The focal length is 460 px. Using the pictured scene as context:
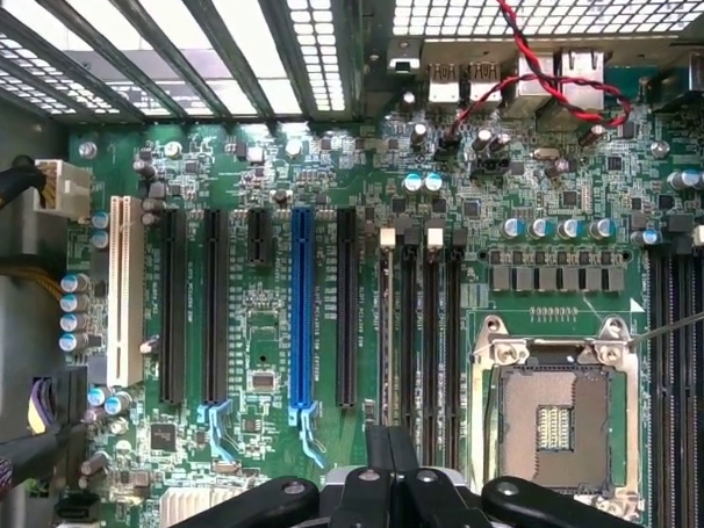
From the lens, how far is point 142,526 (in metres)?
0.214

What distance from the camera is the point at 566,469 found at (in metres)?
0.206

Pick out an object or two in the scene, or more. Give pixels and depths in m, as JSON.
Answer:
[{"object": "CPU socket", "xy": [558, 418], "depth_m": 0.208}]

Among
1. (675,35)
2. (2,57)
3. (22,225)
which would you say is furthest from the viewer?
(22,225)

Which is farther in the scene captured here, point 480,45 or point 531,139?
point 531,139

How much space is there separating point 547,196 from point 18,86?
9.03 inches

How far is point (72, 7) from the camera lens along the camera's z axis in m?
0.131

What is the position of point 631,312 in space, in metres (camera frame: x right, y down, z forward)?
(0.129, 0.023, 0.209)

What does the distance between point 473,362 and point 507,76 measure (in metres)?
0.130

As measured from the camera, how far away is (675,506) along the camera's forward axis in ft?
0.670

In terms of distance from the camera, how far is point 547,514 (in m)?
0.084

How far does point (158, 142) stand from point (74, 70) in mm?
55

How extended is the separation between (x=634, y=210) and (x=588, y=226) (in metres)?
0.023

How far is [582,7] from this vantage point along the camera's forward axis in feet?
0.527

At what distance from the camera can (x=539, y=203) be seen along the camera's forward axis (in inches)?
8.40

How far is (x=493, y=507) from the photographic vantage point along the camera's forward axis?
3.57 inches

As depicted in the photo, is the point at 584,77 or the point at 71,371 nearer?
the point at 584,77

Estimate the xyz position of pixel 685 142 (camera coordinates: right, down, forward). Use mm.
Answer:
(156, -57, 212)
